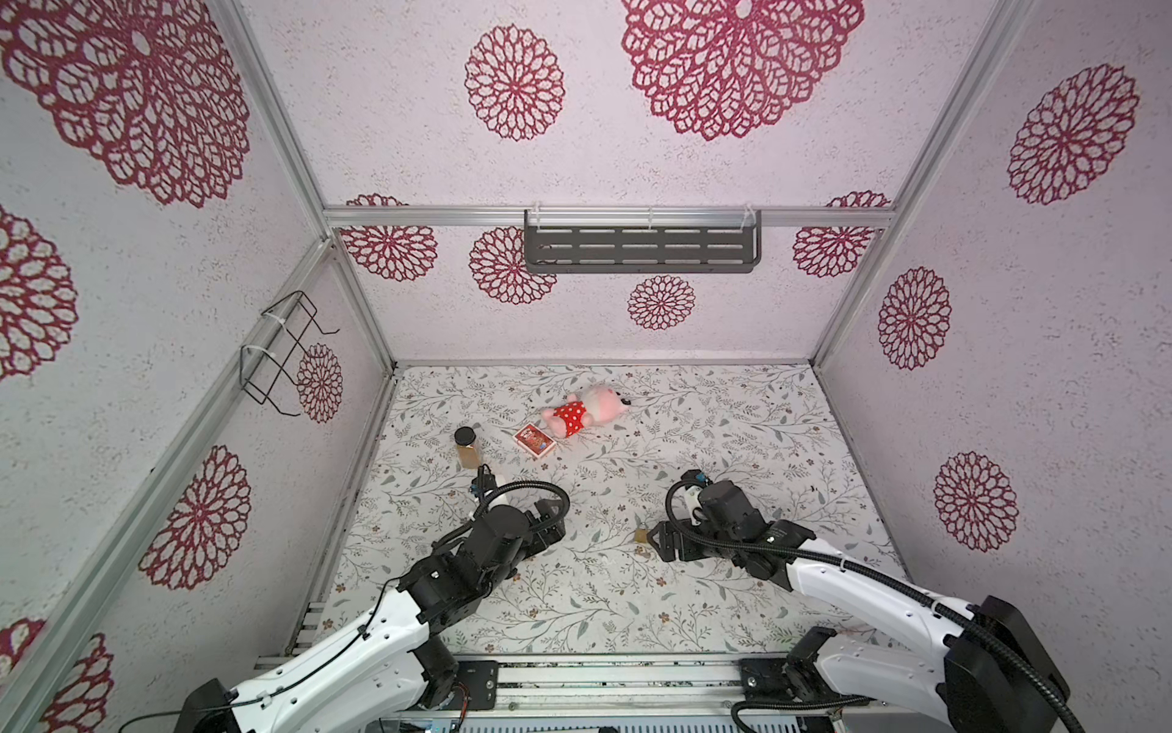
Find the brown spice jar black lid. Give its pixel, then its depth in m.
(469, 454), 0.980 m
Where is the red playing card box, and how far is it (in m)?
(533, 439), 1.055 m
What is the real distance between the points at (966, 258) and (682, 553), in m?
0.723
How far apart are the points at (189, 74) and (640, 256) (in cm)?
75.9
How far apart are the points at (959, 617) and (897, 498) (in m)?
0.626
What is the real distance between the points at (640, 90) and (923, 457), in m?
0.886
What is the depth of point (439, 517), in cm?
94.8
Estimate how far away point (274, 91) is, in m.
0.777
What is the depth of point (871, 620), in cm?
50.8
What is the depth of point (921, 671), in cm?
50.9
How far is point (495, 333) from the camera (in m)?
1.205
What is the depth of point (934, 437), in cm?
87.5
